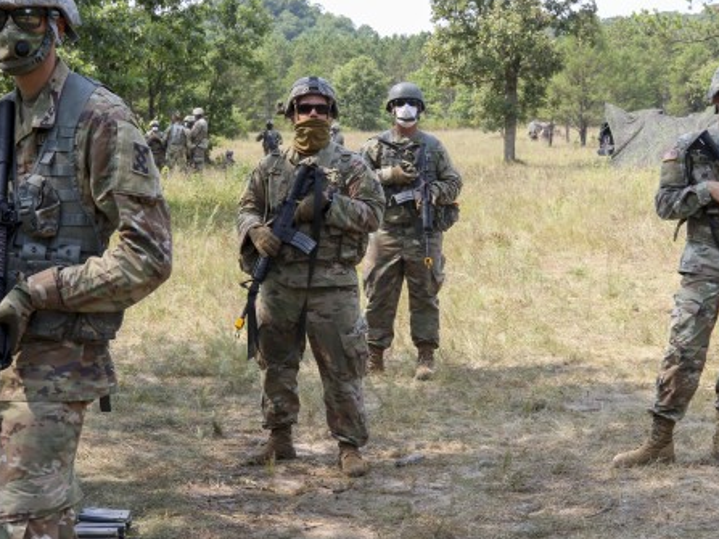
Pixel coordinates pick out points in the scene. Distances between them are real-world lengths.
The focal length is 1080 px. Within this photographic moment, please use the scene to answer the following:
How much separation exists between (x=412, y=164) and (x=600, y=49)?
39844 millimetres

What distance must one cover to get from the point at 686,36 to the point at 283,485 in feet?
33.6

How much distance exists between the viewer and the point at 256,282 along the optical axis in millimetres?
5663

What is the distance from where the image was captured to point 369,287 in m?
8.13

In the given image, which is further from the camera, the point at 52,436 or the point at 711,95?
the point at 711,95

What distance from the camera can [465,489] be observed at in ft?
18.7

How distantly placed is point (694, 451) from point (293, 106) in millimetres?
2995

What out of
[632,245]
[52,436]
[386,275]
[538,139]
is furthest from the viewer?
[538,139]

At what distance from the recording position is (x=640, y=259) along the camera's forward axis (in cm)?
1233

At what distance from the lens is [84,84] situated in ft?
10.6

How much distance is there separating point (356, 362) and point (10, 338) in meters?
2.87

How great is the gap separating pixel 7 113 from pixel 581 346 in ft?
21.3

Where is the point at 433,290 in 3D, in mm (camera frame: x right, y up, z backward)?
(552, -156, -8056)

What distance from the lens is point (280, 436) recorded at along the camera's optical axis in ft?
20.1

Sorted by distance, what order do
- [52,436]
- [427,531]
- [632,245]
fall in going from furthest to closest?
[632,245], [427,531], [52,436]

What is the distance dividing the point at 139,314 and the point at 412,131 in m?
3.28

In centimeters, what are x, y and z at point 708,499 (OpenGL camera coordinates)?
(174, -115, -535)

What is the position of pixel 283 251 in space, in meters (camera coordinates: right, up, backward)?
(-0.40, 0.09, -5.69)

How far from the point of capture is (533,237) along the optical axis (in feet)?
44.6

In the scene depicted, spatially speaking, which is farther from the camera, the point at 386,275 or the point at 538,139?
the point at 538,139

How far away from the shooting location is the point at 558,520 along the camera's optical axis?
203 inches

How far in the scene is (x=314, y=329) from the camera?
574cm

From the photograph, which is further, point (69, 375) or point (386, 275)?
point (386, 275)
